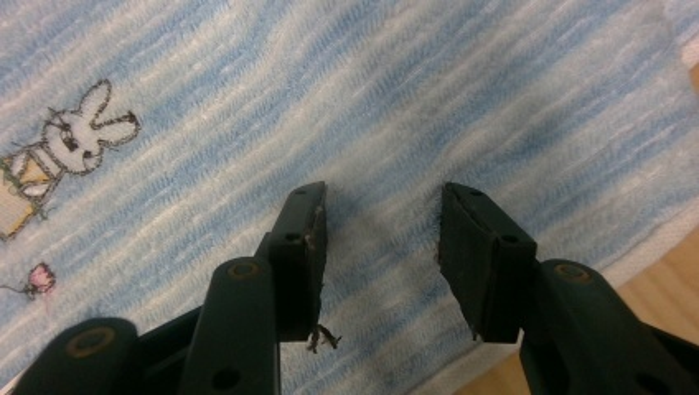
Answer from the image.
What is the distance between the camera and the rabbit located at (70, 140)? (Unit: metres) 0.100 metres.
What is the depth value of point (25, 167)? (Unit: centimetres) 10.0 centimetres.
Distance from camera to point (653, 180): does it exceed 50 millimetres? Yes.
